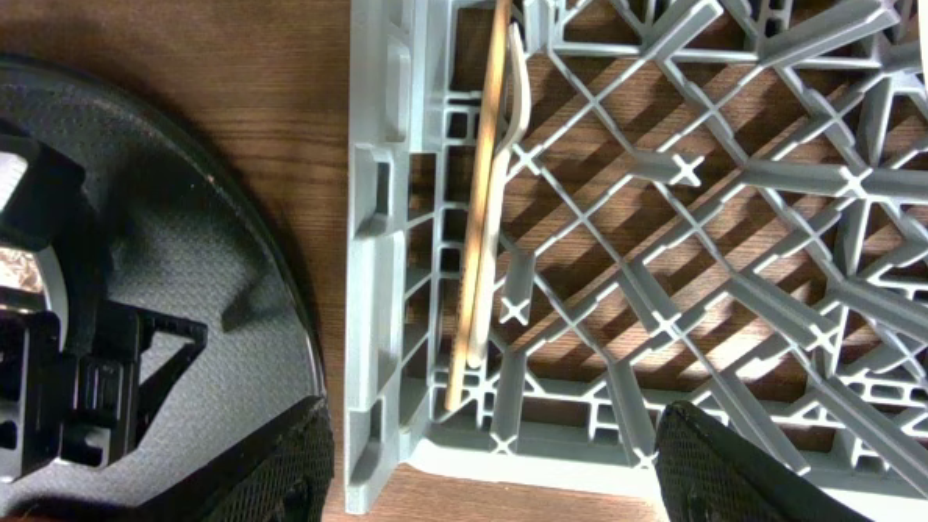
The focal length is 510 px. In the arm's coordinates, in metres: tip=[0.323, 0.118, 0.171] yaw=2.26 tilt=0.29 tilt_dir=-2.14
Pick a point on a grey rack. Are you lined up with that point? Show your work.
Grey rack: pixel (375, 194)
Spot straight below the gripper: (519, 296)
Error right in the image ≈ -0.055 m
Error up in the image ≈ 0.036 m
Image right, in the arm's axes = (cos(yaw), sin(yaw)) = (cos(2.26), sin(2.26)) = (-0.636, 0.772)
Image up, in the arm's axes = (-sin(yaw), cos(yaw)) = (-0.772, -0.636)
Move = error right × image right + error up × image up = -0.055 × (-0.636, 0.772) + 0.036 × (-0.772, -0.636) = (0.007, -0.065) m
Target = tip + move = (0.323, 0.118) + (0.007, -0.065) = (0.330, 0.053) m
Length of the move = √(0.007² + (-0.065)²) = 0.065 m
Lined up (within 0.02 m)? 0.065 ≥ 0.02, so no
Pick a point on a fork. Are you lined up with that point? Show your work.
Fork: pixel (485, 285)
Spot straight below the gripper: (519, 296)
Error right in the image ≈ -0.020 m
Error up in the image ≈ -0.010 m (measured parallel to the ground, though from here the point appears above the landing spot)
Image right, in the arm's axes = (cos(yaw), sin(yaw)) = (cos(2.26), sin(2.26)) = (-0.636, 0.772)
Image up, in the arm's axes = (-sin(yaw), cos(yaw)) = (-0.772, -0.636)
Move = error right × image right + error up × image up = -0.020 × (-0.636, 0.772) + (-0.010) × (-0.772, -0.636) = (0.020, -0.009) m
Target = tip + move = (0.323, 0.118) + (0.020, -0.009) = (0.343, 0.109) m
Length of the move = √(0.020² + (-0.009)²) = 0.022 m
Lined up (within 0.02 m)? 0.022 ≥ 0.02, so no
